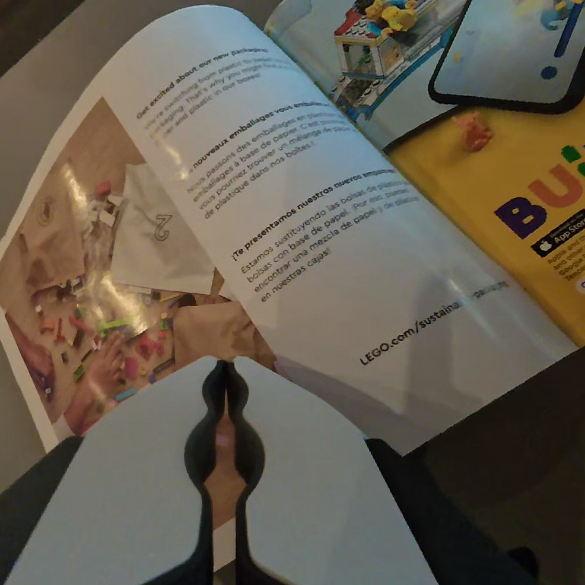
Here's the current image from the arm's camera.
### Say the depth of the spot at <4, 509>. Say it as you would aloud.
seven centimetres

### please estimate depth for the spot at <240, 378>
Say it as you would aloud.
eleven centimetres

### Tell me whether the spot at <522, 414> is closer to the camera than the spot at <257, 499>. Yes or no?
no

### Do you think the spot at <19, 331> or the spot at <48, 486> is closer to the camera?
the spot at <48, 486>

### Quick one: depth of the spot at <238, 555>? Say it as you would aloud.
seven centimetres

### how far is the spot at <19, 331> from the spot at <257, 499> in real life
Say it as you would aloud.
seventeen centimetres

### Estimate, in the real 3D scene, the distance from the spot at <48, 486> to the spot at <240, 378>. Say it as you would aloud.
five centimetres

